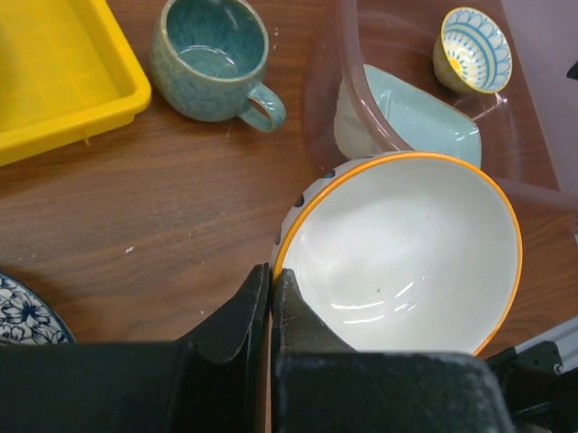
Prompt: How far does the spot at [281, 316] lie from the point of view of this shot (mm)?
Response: The spot at [281, 316] sits about 93 mm away.

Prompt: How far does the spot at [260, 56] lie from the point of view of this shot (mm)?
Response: The spot at [260, 56] sits about 327 mm away.

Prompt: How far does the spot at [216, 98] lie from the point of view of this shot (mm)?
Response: The spot at [216, 98] sits about 314 mm away.

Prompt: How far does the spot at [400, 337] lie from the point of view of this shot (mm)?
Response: The spot at [400, 337] sits about 175 mm away.

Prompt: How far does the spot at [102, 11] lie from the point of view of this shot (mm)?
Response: The spot at [102, 11] sits about 297 mm away.

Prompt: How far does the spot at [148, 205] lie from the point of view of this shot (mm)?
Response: The spot at [148, 205] sits about 340 mm away.

